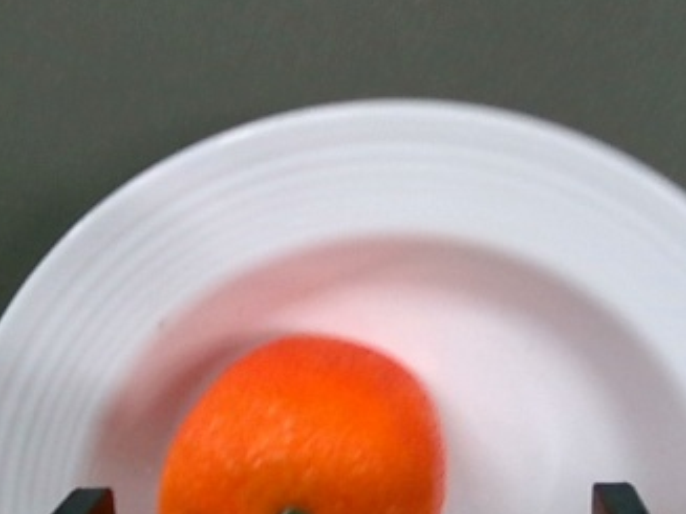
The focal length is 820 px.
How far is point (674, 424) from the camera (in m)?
0.199
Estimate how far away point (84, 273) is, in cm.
19.2
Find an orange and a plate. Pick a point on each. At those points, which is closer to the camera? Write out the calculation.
Orange: at (303, 479), depth ≈ 16.9 cm
Plate: at (596, 336), depth ≈ 19.9 cm
Compare the depths: 16.9 < 19.9
Closer to the camera: orange
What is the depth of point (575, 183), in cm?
18.7
